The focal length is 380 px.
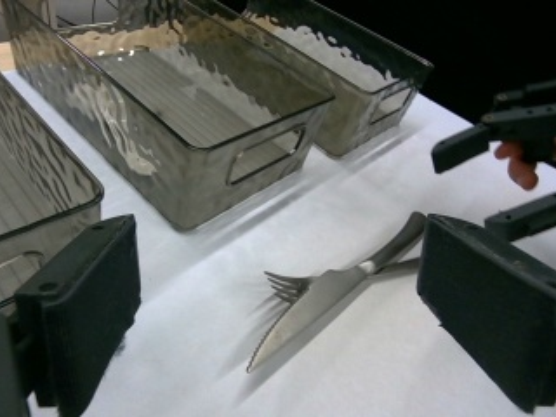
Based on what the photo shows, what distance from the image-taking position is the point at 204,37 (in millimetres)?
378

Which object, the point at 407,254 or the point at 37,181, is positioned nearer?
the point at 37,181

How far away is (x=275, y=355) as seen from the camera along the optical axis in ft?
0.721

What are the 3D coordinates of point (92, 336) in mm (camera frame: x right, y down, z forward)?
(-35, 24, 69)

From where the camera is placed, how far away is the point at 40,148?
205mm

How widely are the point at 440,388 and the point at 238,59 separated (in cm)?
31.3

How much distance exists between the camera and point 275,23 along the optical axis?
53.4 centimetres

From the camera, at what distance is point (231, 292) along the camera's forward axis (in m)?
0.241

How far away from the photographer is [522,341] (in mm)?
71

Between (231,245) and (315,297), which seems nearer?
(315,297)

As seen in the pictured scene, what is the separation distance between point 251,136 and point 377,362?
0.162 meters

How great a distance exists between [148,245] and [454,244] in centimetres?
20.4

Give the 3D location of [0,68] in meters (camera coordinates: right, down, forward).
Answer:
(-0.262, -0.133, 0.333)

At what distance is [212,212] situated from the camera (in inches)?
10.73

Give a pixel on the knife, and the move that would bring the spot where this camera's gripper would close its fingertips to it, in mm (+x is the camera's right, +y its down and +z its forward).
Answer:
(317, 304), offset (22, 53, 122)

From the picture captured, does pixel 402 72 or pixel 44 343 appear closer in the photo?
pixel 44 343

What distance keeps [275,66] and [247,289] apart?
0.201 metres

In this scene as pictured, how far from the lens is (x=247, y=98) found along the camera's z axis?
1.216 feet
